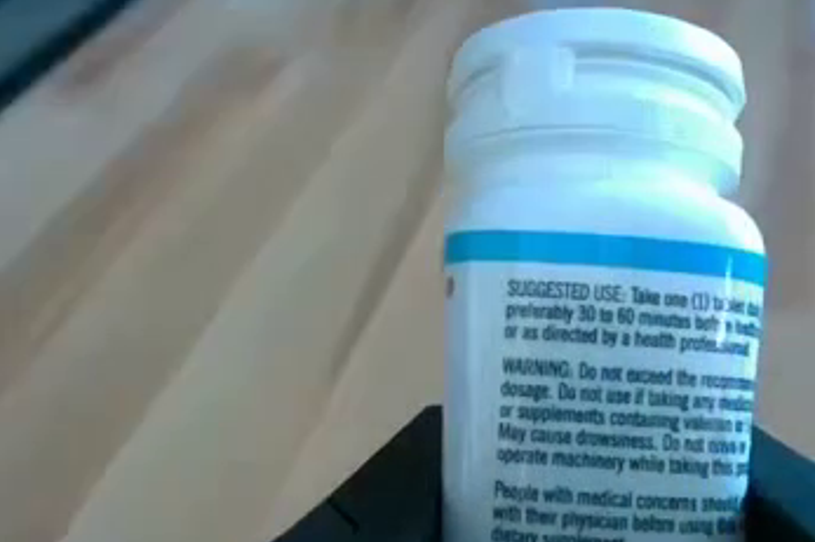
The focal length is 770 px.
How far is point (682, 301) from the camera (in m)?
0.074
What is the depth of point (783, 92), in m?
0.308
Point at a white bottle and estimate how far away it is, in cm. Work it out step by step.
Position in the image: (604, 252)
Opposite edges: (447, 374), (755, 377)
Span in pixels = √((755 - 447)² + (377 - 374)²) = 308 px
Actual span ≈ 3.1 cm
Depth = focal length × actual span / span in pixels = 770 × 3.1 / 308 = 7.8 cm
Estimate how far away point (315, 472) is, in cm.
19.8
